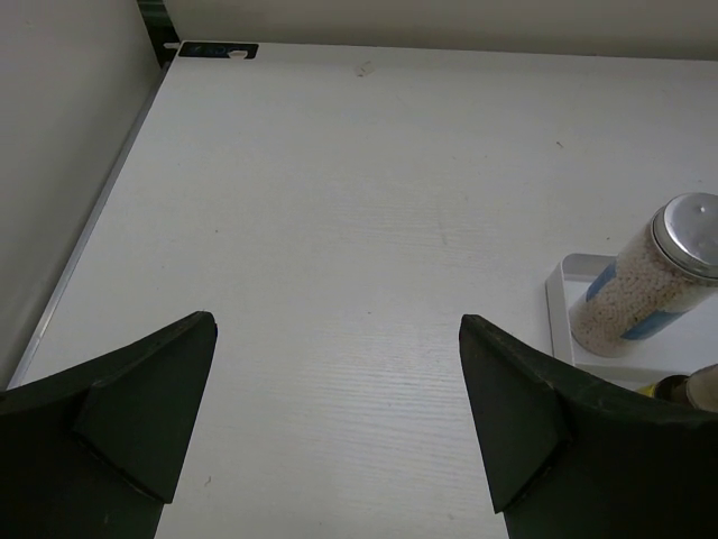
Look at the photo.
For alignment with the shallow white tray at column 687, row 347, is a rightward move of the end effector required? yep
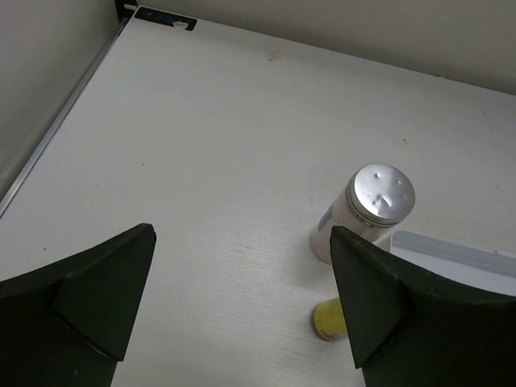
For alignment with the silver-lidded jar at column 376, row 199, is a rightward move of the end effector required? yep
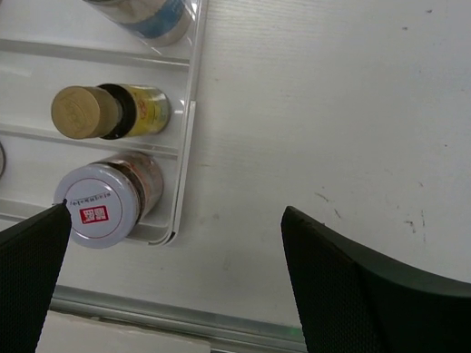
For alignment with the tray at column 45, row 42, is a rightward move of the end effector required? nope
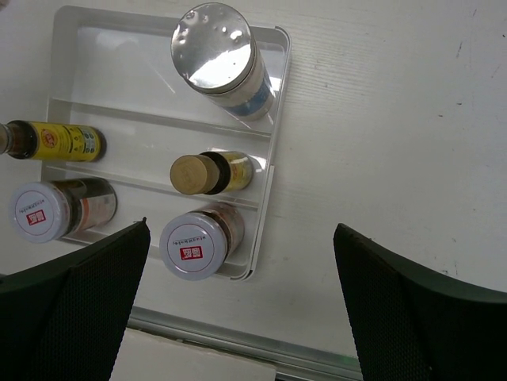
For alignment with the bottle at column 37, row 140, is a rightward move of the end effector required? nope
